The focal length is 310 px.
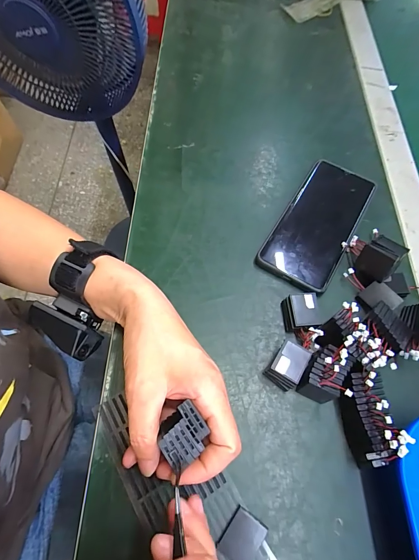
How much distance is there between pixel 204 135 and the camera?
1.317ft

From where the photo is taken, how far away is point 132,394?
0.20 meters

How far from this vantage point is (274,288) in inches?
12.09

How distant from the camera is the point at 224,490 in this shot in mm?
230

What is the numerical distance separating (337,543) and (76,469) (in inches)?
11.58

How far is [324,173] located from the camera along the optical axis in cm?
36.5

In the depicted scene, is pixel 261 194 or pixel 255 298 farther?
pixel 261 194

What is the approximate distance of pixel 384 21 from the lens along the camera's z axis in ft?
1.93

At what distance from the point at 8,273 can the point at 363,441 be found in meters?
0.34

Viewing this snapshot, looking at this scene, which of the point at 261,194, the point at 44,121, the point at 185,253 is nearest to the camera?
the point at 185,253

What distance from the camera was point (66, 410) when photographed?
1.230ft

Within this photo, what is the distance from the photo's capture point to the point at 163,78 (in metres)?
0.45

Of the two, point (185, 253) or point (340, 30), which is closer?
point (185, 253)

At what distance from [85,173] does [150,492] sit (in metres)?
1.28

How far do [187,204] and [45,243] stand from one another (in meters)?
0.15

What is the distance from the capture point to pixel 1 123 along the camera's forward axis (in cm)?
109.8

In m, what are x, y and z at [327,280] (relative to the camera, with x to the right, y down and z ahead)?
(0.119, 0.001, 0.309)

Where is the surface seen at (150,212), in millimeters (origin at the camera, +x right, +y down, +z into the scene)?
(-64, -73, 342)

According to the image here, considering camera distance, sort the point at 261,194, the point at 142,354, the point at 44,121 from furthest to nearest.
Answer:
the point at 44,121 > the point at 261,194 > the point at 142,354

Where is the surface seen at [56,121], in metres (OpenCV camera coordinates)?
(-0.658, -0.680, 1.356)

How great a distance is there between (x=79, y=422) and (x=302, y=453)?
0.32m

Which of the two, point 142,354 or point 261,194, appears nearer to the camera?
point 142,354

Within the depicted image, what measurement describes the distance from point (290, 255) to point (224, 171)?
0.14m
